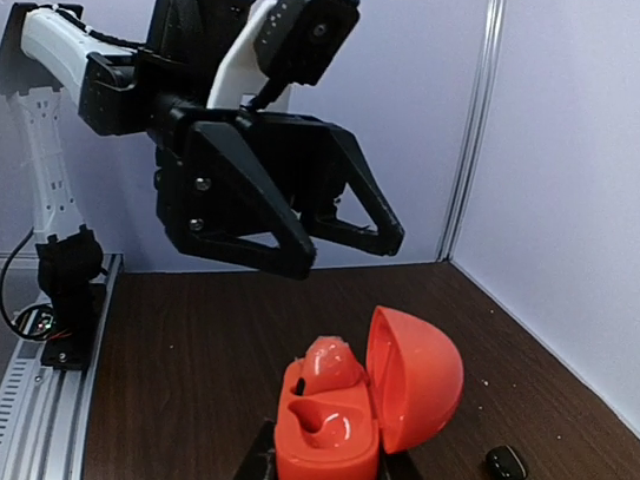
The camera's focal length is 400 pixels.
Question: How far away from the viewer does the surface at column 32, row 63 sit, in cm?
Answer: I'd estimate 36.0 centimetres.

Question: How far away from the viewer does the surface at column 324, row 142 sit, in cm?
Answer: I'd estimate 21.9 centimetres.

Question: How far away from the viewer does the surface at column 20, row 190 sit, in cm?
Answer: I'd estimate 58.4 centimetres.

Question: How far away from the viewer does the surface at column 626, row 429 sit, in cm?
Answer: I'd estimate 42.9 centimetres.

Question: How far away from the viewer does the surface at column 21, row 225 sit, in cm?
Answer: I'd estimate 61.0 centimetres.

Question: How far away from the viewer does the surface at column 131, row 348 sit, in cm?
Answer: I'd estimate 49.6 centimetres.

